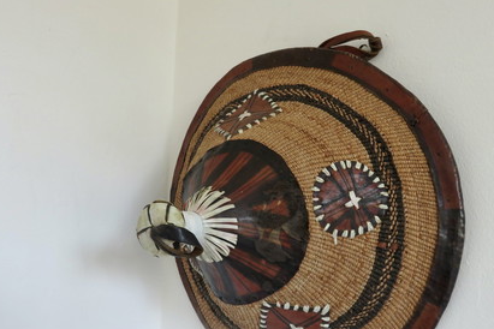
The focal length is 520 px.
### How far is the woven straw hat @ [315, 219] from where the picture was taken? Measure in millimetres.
~644 millimetres.

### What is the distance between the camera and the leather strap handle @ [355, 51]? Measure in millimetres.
~712 millimetres.

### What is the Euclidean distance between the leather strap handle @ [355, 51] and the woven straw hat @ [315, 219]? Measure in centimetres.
~24.4 centimetres.

